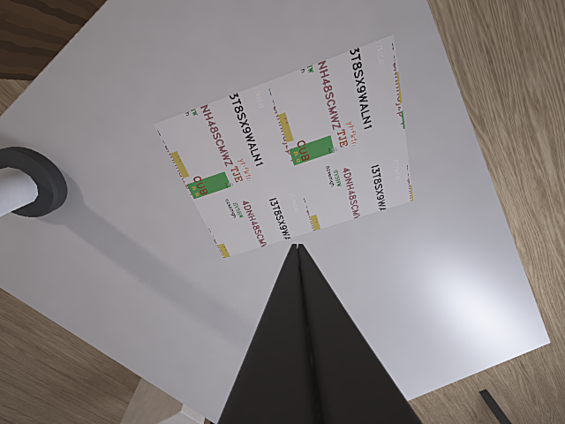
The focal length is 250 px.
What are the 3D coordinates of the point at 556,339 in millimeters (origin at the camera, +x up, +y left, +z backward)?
(-798, -1715, -1576)

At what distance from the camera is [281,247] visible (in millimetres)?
390

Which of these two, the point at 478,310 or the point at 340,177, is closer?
the point at 340,177

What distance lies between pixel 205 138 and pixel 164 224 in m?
0.14

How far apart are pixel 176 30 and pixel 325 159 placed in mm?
221

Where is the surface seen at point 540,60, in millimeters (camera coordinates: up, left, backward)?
(554, -946, -922)

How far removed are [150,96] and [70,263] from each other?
0.954 feet

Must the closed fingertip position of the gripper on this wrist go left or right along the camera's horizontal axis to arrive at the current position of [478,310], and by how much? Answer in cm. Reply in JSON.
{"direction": "right", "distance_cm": 35.2}

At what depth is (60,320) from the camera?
436 millimetres

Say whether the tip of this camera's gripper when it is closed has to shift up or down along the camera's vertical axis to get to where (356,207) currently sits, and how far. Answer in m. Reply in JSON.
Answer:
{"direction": "up", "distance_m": 0.031}

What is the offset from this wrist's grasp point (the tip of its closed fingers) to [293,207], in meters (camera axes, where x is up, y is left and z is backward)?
(0.031, -0.008, -0.222)

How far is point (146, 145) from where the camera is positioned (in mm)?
319

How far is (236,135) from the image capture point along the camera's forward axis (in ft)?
1.04

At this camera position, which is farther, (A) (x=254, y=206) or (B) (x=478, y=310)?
(B) (x=478, y=310)

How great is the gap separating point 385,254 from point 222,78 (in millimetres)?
341

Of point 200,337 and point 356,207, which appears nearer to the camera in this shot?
point 356,207

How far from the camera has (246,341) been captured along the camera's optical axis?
474mm

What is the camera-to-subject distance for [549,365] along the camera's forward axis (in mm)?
1682

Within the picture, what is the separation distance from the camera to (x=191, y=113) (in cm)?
30.5

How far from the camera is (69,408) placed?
1.69m

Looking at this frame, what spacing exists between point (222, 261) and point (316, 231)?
0.506 feet

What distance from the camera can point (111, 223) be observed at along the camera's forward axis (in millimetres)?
363

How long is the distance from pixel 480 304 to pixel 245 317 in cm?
42.4

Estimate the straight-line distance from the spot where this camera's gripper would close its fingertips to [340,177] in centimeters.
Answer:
23.0

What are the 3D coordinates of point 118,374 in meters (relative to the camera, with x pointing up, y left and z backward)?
(-1.007, 1.018, -1.566)
